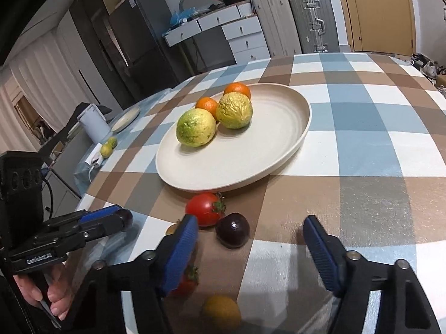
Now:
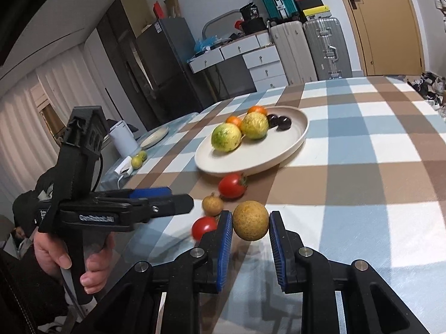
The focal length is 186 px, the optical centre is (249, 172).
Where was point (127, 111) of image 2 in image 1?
[101, 91]
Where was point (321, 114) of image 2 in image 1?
[321, 96]
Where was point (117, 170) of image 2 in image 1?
[88, 160]
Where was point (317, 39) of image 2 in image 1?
[303, 11]
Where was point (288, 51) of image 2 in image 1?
[270, 22]
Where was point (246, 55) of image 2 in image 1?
[225, 26]
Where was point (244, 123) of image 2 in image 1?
[219, 107]
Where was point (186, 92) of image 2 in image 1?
[161, 67]
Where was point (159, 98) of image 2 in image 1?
[133, 75]
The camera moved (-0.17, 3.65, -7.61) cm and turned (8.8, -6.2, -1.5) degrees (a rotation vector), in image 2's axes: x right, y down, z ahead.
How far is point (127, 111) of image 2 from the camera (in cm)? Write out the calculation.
Match in image 1: (101, 91)
Lens distortion: too large to triangulate
Depth ≈ 257.6 cm
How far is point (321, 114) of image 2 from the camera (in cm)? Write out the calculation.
Match in image 1: (321, 96)
Lens distortion: too large to triangulate
Depth ≈ 32.1 cm
